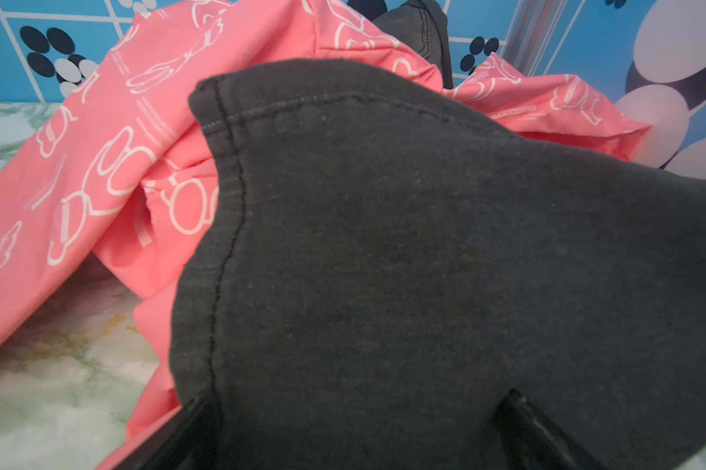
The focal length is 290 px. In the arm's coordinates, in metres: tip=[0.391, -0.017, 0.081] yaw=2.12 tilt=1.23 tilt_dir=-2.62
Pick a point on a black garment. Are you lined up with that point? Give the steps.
Black garment: pixel (393, 222)
Spot straight below the gripper: (340, 449)
Error right in the picture ≈ 0.009 m
Error up in the picture ≈ 0.036 m
Picture right, in the arm's axes = (cos(yaw), sin(yaw)) = (cos(2.12), sin(2.12)) = (-0.522, 0.853)
Picture up, in the arm's axes = (-sin(yaw), cos(yaw)) = (-0.853, -0.522)
Move = error right × picture right + error up × picture up = 0.009 × (-0.522, 0.853) + 0.036 × (-0.853, -0.522) = (-0.035, -0.011) m
Goal = tip + move = (0.391, -0.017) + (-0.035, -0.011) = (0.356, -0.028) m
Distance to move = √((-0.035)² + (-0.011)²) = 0.037 m
Lined up (within 0.02 m)? 0.037 ≥ 0.02, so no
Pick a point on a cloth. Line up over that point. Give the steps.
Cloth: pixel (110, 184)
Spot straight below the gripper: (340, 449)
Error right in the picture ≈ -0.113 m
Error up in the picture ≈ 0.082 m
Picture right, in the arm's axes = (cos(yaw), sin(yaw)) = (cos(2.12), sin(2.12)) = (-0.522, 0.853)
Picture up, in the arm's axes = (-sin(yaw), cos(yaw)) = (-0.853, -0.522)
Move = error right × picture right + error up × picture up = -0.113 × (-0.522, 0.853) + 0.082 × (-0.853, -0.522) = (-0.011, -0.139) m
Goal = tip + move = (0.391, -0.017) + (-0.011, -0.139) = (0.380, -0.156) m
Distance to move = √((-0.011)² + (-0.139)²) = 0.139 m
Lined up before moving (within 0.02 m)? 0.139 ≥ 0.02, so no
